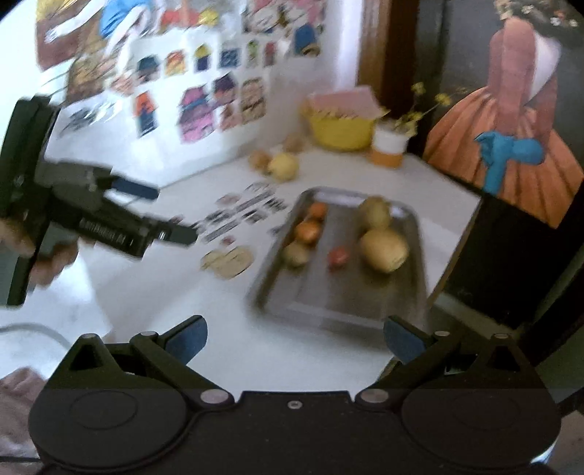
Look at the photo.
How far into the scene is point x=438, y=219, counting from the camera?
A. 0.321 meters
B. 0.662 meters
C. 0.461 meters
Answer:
C
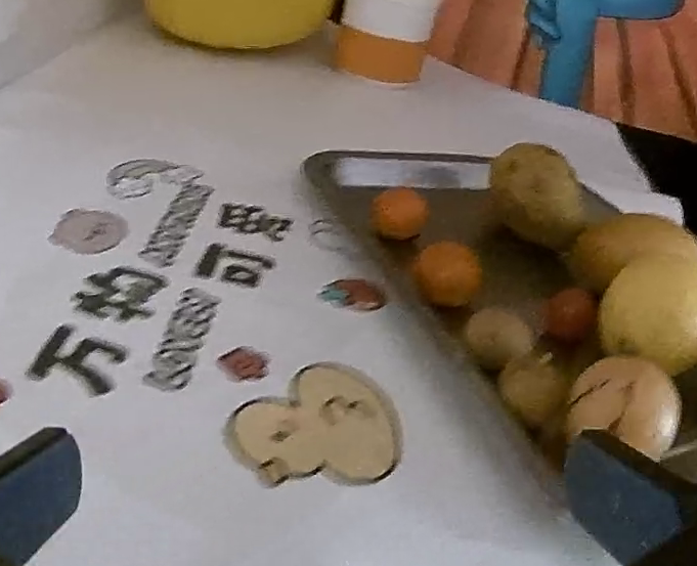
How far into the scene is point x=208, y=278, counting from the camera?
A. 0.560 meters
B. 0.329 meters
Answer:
B
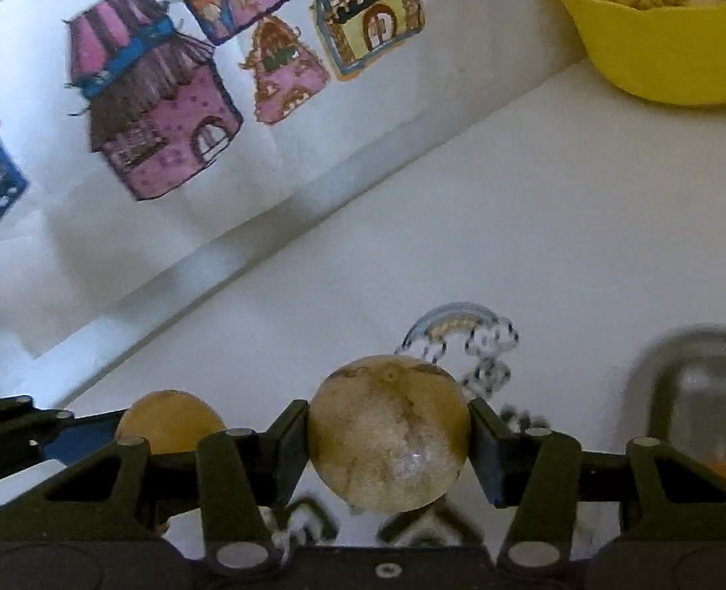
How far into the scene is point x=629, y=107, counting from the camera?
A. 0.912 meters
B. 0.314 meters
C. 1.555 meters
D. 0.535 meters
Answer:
B
